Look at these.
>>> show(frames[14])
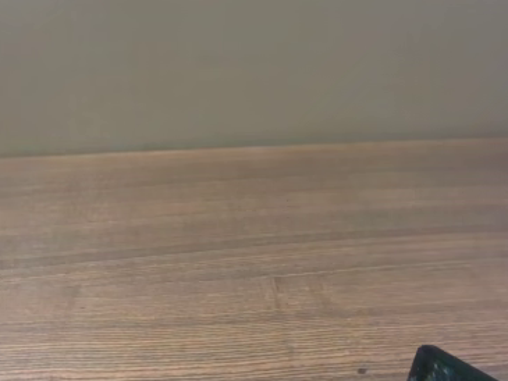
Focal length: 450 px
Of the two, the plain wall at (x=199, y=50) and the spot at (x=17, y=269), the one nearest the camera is the spot at (x=17, y=269).
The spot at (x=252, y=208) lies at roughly 48cm from the camera.
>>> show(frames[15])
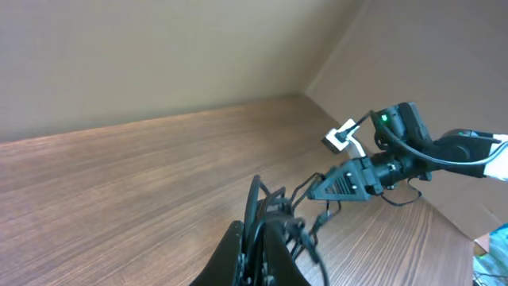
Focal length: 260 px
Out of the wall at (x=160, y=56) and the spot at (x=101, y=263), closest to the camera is the spot at (x=101, y=263).
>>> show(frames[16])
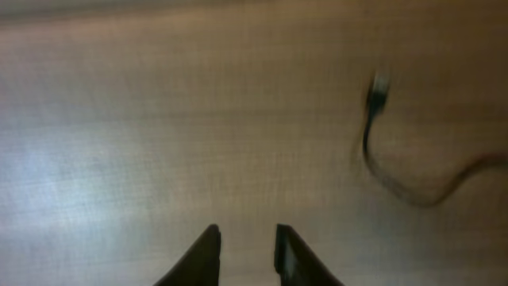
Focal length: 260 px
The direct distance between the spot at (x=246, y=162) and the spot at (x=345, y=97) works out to 10cm.
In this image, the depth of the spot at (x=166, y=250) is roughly 20cm.
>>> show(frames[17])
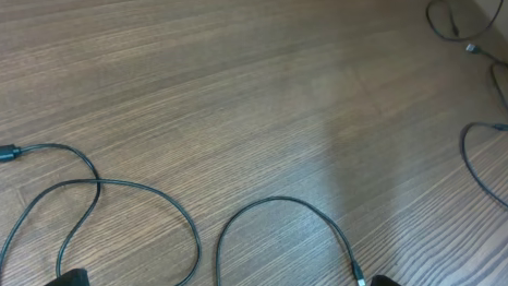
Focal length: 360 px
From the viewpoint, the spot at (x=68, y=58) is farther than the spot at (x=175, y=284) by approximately 6cm.
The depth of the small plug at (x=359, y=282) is 41cm.
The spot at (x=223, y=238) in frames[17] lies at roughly 37cm from the camera.
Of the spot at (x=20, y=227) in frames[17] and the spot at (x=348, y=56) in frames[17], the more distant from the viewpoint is the spot at (x=348, y=56) in frames[17].
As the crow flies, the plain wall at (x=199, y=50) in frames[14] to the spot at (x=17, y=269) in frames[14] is 35cm.
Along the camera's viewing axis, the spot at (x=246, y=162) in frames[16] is 21cm out.
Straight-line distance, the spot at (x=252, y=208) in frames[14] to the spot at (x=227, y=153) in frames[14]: 15cm.
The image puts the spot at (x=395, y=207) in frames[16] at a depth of 21cm.
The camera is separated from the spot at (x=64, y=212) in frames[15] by 38cm.
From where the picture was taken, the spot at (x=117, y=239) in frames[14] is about 43cm away.
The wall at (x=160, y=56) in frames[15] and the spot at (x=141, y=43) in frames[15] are 5cm apart.
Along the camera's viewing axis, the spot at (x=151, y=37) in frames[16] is 22cm out.
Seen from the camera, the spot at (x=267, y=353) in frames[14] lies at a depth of 31cm.
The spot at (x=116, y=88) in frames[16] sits 22cm from the camera.
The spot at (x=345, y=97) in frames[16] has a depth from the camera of 22cm.
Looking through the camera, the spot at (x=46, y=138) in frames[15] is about 45cm away.
